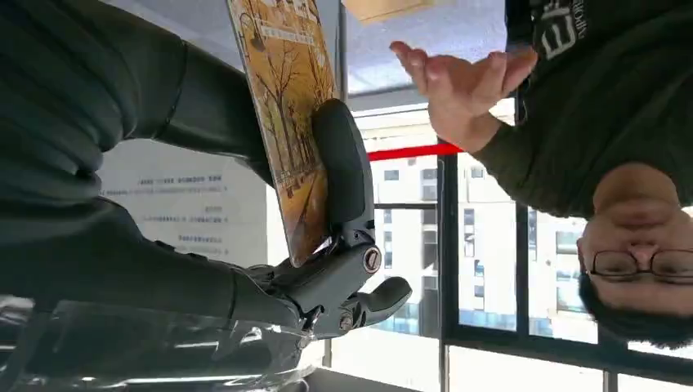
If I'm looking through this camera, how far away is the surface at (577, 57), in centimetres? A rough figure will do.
70 centimetres or so.
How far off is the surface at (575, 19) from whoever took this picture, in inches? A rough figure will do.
Close to 28 inches.
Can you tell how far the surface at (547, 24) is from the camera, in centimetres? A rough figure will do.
75 centimetres or so.
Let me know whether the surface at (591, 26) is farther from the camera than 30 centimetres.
Yes
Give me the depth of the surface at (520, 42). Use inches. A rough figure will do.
About 33 inches.
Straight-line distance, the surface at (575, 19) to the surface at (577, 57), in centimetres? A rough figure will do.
~8 centimetres
